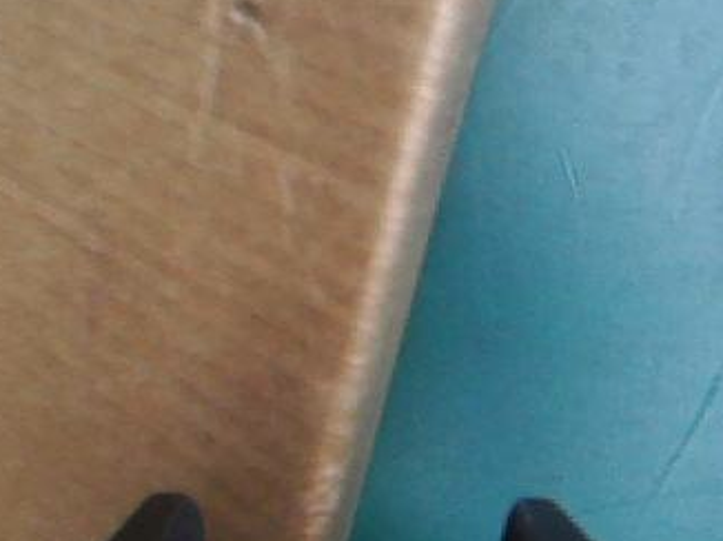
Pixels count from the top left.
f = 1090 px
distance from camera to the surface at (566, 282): 22.8 cm.
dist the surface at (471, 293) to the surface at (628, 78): 5.3 cm.
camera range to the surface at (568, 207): 22.6 cm.
